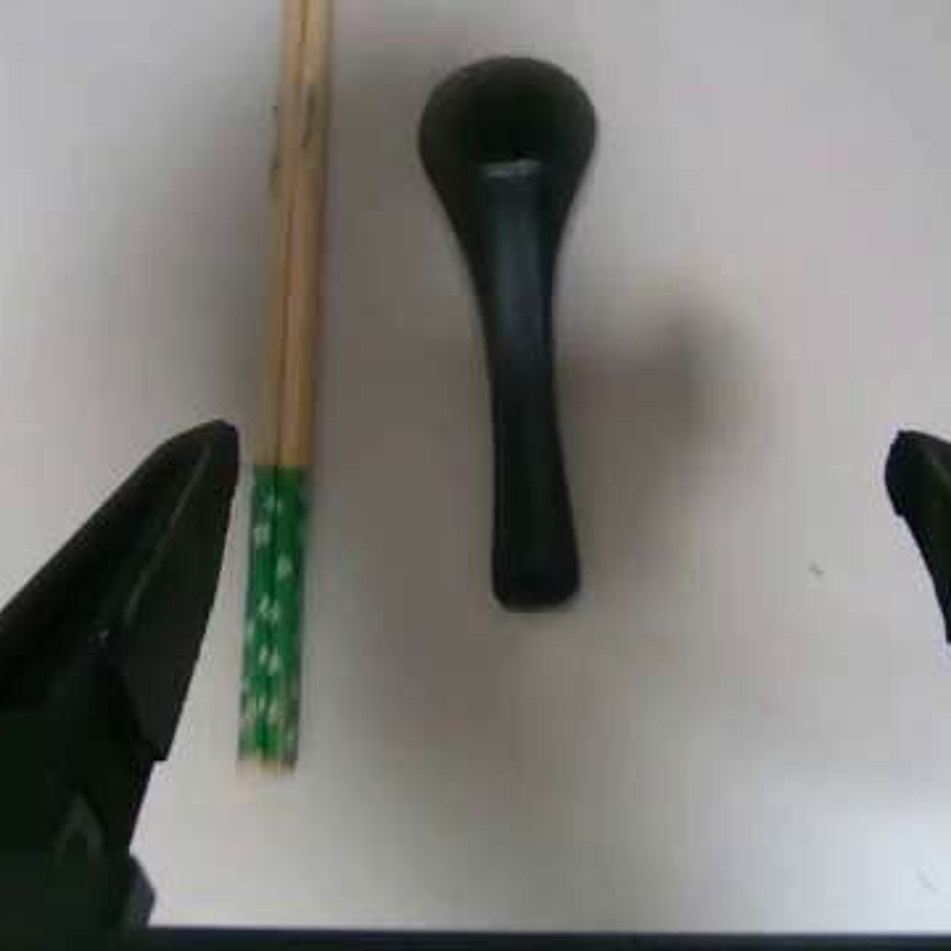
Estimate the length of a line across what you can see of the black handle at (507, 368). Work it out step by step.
Real size ≈ 14.3 cm
Opposite edges: (507, 59), (507, 606)
Size in the image = 606 − 59 = 547 px
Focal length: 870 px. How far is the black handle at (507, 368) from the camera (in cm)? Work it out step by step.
Depth = focal length × real size / size in the image = 870 × 14.3 / 547 = 22.7 cm
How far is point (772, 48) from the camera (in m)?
0.23
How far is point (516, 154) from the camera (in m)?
0.22
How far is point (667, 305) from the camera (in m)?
0.23
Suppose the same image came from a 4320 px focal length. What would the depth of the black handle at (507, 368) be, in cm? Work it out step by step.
Depth = focal length × real size / size in the image = 4320 × 14.3 / 547 = 112.9 cm
